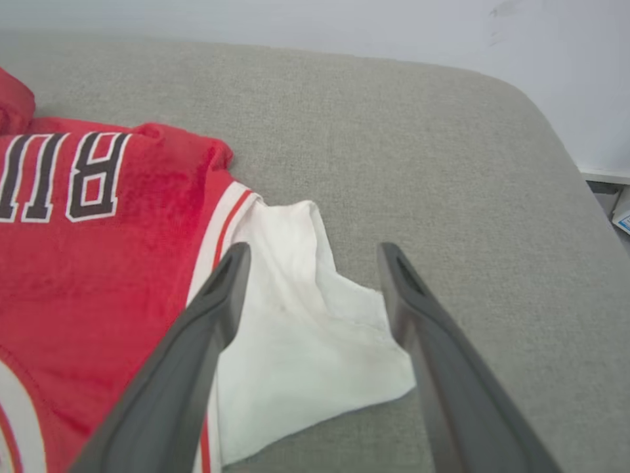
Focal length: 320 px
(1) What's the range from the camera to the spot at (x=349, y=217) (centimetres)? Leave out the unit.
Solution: 22.9
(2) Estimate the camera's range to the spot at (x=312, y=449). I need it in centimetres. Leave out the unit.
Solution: 15.9
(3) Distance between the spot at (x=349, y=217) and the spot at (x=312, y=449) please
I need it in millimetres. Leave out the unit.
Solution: 141
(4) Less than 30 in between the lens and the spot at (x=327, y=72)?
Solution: Yes
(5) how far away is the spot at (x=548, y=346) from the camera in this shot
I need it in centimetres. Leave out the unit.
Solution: 20.1
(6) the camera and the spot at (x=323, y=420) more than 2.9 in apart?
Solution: Yes
